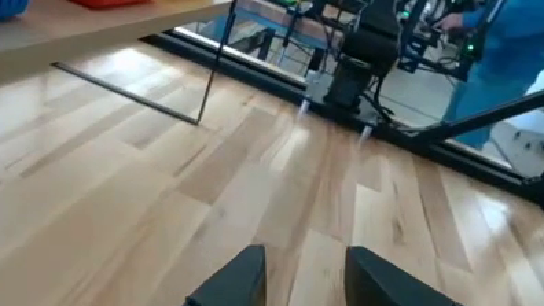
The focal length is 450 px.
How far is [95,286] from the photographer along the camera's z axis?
279 mm

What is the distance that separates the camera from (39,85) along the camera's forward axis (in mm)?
496

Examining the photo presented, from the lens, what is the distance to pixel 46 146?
1.306 feet

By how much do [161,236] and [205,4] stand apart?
0.21 meters

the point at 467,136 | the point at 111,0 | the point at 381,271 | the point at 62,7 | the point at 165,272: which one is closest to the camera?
the point at 381,271

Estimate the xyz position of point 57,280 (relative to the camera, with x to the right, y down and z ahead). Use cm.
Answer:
(-13.5, 8.0, 27.3)

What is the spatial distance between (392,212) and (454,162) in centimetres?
28.1

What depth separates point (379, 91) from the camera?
73.9 cm

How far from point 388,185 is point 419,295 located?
0.53 meters

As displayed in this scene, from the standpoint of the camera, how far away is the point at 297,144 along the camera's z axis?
60.1 centimetres

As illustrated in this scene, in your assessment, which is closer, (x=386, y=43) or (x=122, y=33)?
(x=122, y=33)

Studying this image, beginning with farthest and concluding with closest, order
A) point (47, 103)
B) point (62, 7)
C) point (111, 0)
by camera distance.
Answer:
point (47, 103) > point (111, 0) > point (62, 7)

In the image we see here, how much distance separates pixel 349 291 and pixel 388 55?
26.11 inches

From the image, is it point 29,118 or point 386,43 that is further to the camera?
point 386,43

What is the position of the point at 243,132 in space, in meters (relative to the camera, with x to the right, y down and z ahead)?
(-0.036, -0.025, 0.578)

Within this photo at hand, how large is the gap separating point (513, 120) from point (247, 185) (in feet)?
2.24

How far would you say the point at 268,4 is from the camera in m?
1.86

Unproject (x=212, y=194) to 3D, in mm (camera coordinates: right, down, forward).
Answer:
(-57, 40, 421)

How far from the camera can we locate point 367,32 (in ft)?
2.34

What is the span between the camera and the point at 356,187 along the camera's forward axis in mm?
549

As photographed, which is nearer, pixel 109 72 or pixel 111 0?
pixel 111 0

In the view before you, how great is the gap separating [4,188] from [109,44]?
0.507 feet

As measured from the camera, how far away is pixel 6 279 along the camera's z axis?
261 mm
